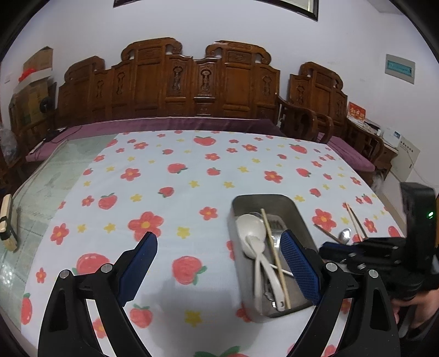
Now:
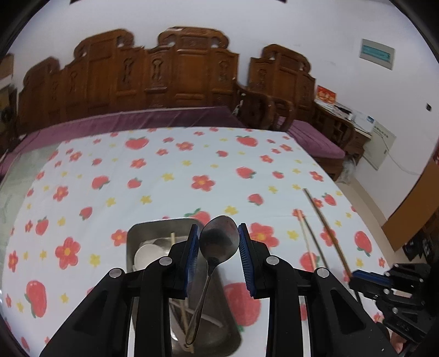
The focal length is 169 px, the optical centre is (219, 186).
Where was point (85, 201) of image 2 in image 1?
[163, 182]
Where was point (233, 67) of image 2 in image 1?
[275, 83]
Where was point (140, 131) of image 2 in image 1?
[205, 132]
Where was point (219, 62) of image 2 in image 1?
[262, 77]
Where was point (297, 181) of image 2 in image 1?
[342, 183]
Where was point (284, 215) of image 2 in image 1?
[337, 206]
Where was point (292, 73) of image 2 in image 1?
[327, 90]
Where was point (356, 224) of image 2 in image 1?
[388, 220]
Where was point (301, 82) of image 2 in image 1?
[334, 98]
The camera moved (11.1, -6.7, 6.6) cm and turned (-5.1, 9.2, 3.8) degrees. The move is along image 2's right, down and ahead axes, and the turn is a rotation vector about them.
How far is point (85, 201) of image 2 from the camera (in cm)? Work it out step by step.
Match in image 1: (163, 182)
Lens distortion: too large to triangulate
Depth ≈ 29.4 cm
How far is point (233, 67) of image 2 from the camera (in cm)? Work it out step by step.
Match in image 1: (275, 83)
Lens distortion: too large to triangulate
Depth ≈ 103.6 cm
